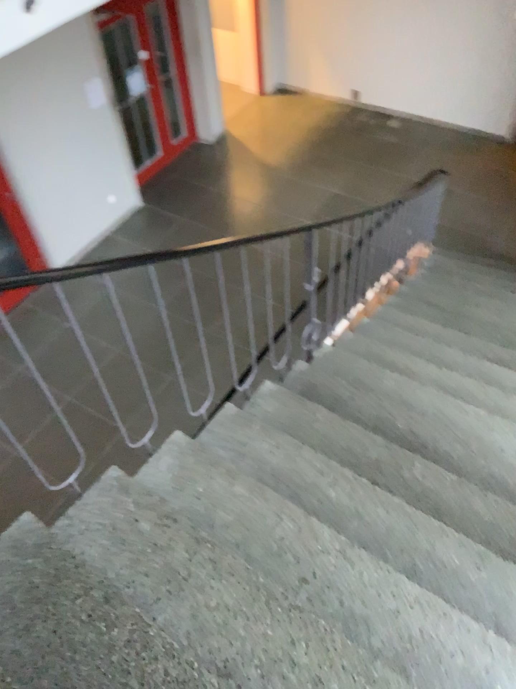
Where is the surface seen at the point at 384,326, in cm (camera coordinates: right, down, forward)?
(85, -8, 384)

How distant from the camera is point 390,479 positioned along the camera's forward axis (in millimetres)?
2381

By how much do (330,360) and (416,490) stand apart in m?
1.00

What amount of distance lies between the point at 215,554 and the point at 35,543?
0.52 meters

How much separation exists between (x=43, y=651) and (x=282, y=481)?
1.04 m

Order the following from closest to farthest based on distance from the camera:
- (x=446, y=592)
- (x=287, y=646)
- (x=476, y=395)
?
(x=287, y=646)
(x=446, y=592)
(x=476, y=395)

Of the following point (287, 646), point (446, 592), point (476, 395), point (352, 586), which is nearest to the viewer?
point (287, 646)

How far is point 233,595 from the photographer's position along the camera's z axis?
1.66m

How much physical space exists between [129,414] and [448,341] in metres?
2.61

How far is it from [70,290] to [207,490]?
923 mm

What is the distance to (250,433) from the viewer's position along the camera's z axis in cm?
241

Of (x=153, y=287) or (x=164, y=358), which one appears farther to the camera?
(x=164, y=358)

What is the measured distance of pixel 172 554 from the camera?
1.74m

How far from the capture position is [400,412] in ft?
9.43

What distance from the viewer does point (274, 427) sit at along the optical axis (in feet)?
8.22

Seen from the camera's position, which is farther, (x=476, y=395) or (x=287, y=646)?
(x=476, y=395)

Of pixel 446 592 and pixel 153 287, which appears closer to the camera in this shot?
pixel 153 287

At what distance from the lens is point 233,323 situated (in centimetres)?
223

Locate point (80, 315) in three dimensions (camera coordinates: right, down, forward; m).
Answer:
(-0.47, -0.06, 1.55)

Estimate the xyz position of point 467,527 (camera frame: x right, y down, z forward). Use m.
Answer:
(0.80, 0.72, 2.20)

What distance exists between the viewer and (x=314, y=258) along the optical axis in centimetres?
273

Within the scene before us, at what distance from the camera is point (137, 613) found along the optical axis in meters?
1.52

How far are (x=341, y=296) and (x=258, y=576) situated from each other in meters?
1.83
